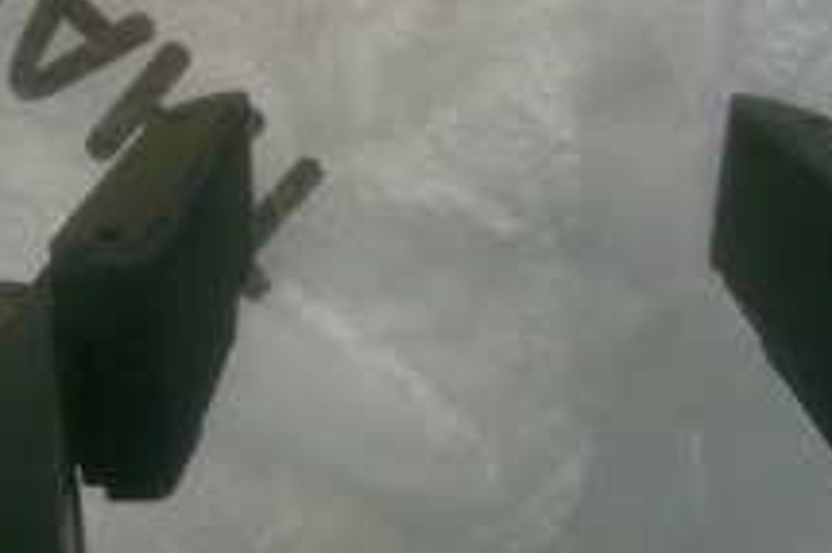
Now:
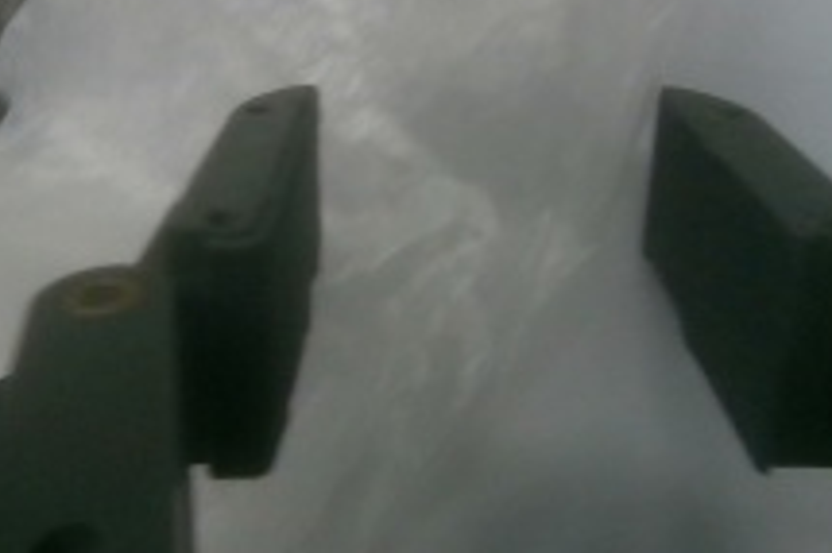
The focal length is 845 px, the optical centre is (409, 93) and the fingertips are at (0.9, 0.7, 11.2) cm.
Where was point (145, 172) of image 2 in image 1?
[364, 337]
